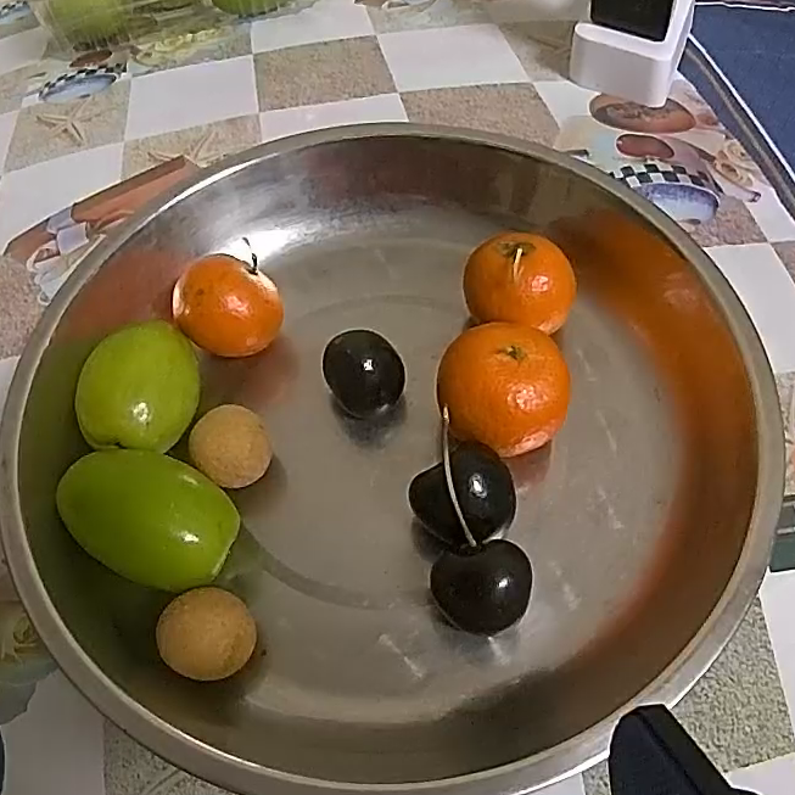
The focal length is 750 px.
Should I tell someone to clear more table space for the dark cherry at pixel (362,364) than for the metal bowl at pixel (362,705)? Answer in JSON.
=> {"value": "no"}
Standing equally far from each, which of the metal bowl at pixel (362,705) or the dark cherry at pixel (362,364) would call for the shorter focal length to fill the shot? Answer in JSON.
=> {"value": "the metal bowl"}
